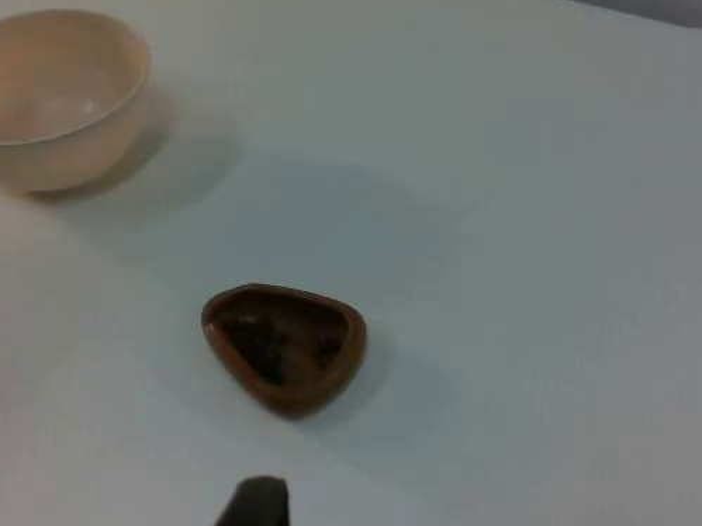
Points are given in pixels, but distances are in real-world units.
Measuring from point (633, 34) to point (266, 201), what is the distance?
0.336 m

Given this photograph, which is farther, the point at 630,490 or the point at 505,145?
the point at 505,145

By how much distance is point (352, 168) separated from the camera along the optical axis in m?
0.588

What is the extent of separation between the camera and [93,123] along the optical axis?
51.6cm

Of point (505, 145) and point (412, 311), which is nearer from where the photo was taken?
point (412, 311)

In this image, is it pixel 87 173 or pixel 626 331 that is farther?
pixel 87 173

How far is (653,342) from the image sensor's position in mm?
485

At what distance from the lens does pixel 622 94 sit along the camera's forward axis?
64.1 centimetres

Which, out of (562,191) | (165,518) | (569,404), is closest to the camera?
(165,518)

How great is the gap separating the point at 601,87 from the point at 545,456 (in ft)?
1.059

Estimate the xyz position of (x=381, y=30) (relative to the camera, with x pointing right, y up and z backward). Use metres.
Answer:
(0.025, 0.187, -0.703)

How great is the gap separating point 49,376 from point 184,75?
0.286 m

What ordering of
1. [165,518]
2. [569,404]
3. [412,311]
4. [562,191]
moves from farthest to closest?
1. [562,191]
2. [412,311]
3. [569,404]
4. [165,518]

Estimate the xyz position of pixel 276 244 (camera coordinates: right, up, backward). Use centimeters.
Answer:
(-4.7, 1.2, -53.9)

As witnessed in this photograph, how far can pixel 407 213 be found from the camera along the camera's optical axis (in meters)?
0.557

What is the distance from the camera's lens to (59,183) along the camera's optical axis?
0.540 metres

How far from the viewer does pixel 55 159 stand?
0.520 metres

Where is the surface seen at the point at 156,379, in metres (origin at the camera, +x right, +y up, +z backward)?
(-0.107, -0.064, -0.468)

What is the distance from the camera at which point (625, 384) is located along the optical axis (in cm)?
46.5

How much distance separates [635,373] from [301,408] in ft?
0.598

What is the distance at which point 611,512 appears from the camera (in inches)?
16.28

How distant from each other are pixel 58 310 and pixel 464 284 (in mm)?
242

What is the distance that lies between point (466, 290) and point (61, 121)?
1.043 ft
